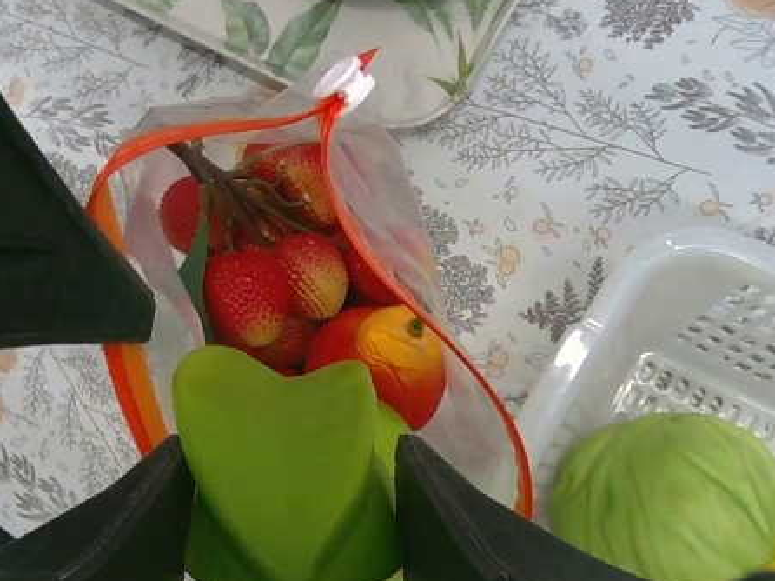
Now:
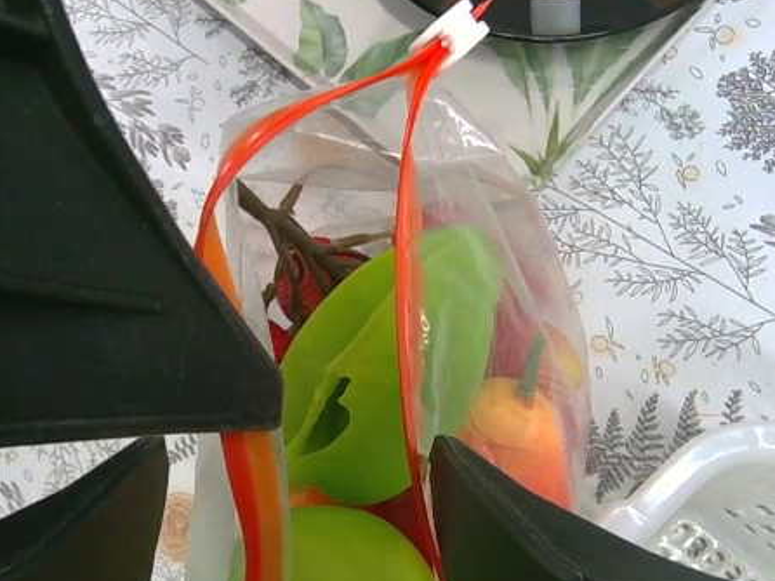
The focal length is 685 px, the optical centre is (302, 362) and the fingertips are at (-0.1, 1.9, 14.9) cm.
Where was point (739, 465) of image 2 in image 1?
[663, 272]
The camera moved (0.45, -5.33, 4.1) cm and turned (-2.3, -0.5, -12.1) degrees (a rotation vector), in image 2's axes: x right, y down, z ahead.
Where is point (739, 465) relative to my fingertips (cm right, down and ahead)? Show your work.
In image 1: (663, 272)
Lens distortion: small
With the camera's turn undone = (663, 272) rotated by (2.3, 0.5, 12.1) degrees = (686, 323)
Shift in y = 323 - 465 = -142 px
Pixels from centre = 323 - 362 = -39 px
Depth = (focal length · move down - pixels from centre · move ahead) / shift = (685 · (-5.33) - (-39) · 4.1) / (-142) = (-3651.05 - (-159.9)) / (-142) = -3491.15 / (-142) = 24.6 cm
Right of the camera ≈ 15.9 cm
Down from the camera ≈ 3.7 cm
Offset = (right, down, depth) - fingertips = (15.9, 3.7, 24.6) - (-0.1, 1.9, 14.9) = (16.0, 1.8, 9.7) cm
Is that point where the fingertips would close? no
